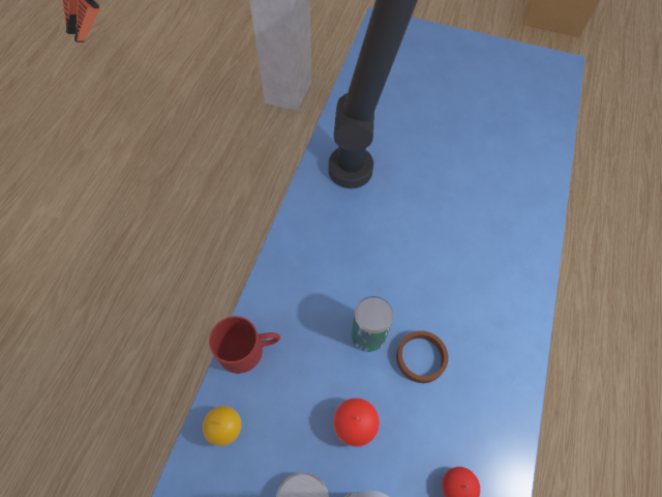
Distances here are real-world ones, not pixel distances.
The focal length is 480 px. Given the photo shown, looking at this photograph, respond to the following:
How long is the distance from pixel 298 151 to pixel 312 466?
63.86 inches

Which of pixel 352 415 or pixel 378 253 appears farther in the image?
pixel 378 253

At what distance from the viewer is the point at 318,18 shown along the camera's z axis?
2.63 m

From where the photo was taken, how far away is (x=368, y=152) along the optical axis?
1.08 metres

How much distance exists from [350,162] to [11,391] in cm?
152.4

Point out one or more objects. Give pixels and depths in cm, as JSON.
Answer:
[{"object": "can", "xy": [371, 323], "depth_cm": 80.4}, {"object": "mug", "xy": [238, 344], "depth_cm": 90.5}]

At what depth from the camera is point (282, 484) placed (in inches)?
30.41

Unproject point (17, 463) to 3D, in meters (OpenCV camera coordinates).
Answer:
(-1.043, 0.713, 1.607)

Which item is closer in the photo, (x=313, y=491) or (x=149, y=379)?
(x=313, y=491)

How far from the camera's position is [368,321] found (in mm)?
805

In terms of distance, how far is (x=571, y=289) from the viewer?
1.92m

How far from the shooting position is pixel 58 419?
1671 mm

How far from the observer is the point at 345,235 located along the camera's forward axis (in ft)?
3.34

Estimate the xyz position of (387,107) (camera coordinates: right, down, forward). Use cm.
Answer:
(13.8, -34.5, 118.4)

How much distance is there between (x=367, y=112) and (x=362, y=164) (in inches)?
6.68

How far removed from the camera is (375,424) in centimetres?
79.2

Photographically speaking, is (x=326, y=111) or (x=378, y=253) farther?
(x=326, y=111)

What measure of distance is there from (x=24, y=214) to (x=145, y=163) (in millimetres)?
536
